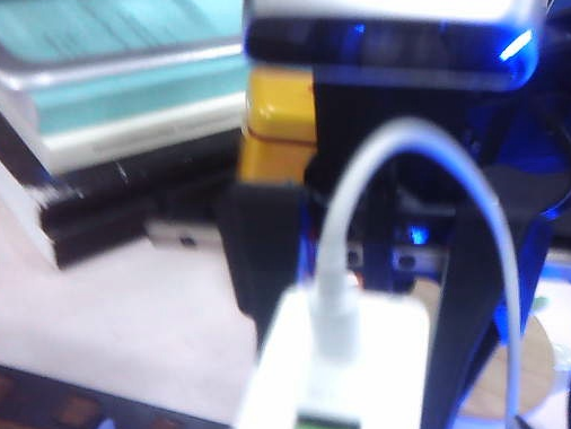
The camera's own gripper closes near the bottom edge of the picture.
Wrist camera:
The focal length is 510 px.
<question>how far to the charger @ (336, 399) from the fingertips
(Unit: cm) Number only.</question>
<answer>0.7</answer>
